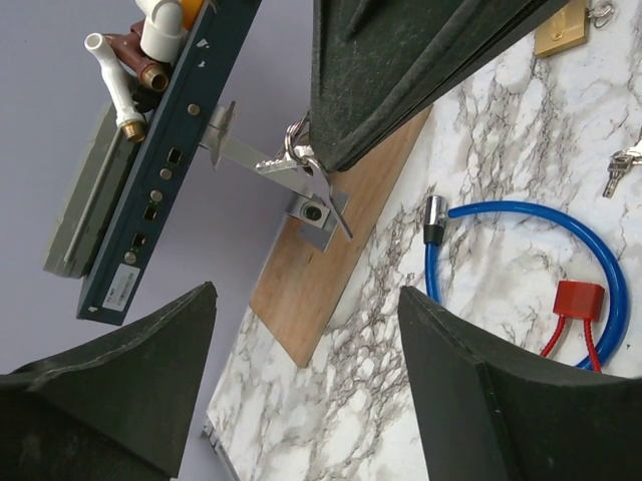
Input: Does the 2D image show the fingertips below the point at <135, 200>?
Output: yes
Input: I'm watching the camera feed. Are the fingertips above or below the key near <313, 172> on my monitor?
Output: below
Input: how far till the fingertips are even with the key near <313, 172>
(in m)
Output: 0.014
